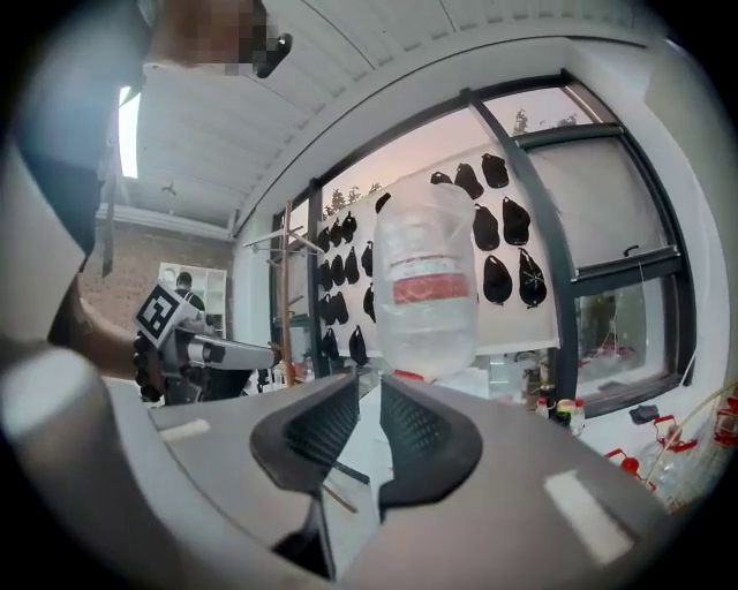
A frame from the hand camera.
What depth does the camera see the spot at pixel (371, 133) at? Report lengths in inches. 49.6
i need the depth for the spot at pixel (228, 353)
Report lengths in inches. 6.2
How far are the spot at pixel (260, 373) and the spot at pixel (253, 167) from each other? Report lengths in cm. 246.2
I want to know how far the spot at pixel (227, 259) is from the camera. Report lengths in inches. 100.8
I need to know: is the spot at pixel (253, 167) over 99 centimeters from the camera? yes
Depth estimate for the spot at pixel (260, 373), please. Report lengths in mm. 1661
